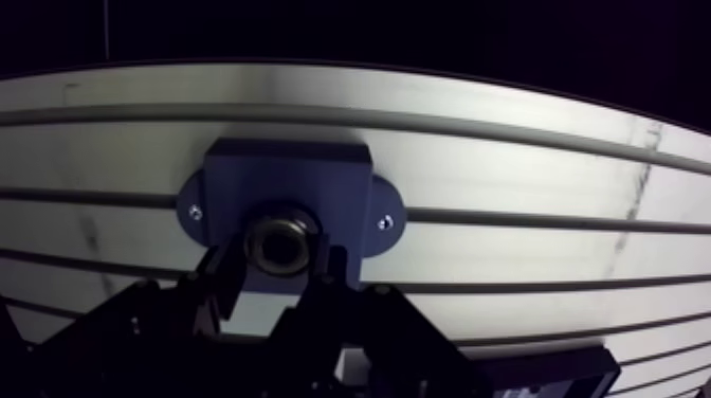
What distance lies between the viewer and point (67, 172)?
19.3cm

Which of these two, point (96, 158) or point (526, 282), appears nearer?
point (96, 158)

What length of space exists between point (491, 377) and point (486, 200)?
0.459 feet

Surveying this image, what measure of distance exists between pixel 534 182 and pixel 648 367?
29.5cm

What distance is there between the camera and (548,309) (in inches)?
10.14

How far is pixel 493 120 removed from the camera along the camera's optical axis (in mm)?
192

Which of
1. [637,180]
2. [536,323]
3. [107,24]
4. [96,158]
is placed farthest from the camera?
[536,323]

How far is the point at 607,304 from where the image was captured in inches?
10.30

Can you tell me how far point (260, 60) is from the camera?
0.178 meters

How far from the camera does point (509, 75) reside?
0.614ft

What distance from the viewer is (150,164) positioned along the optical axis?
0.640 feet

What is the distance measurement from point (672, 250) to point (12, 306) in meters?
0.532

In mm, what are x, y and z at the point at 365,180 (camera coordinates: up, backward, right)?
(13, -179, 6)

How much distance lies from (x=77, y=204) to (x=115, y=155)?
0.154 feet

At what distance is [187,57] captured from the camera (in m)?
0.175

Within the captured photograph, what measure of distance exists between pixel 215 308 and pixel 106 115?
130 mm

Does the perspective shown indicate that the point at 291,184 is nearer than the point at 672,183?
Yes

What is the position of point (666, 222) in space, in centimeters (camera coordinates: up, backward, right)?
(-0.9, -23.5, 23.4)

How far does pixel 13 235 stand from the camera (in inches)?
8.24

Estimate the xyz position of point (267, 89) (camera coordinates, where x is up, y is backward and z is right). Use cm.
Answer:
(5.6, -18.1, -3.9)

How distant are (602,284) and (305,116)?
24.0cm

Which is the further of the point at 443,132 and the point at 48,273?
the point at 48,273

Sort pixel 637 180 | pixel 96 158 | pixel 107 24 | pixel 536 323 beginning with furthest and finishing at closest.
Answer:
pixel 536 323
pixel 637 180
pixel 96 158
pixel 107 24
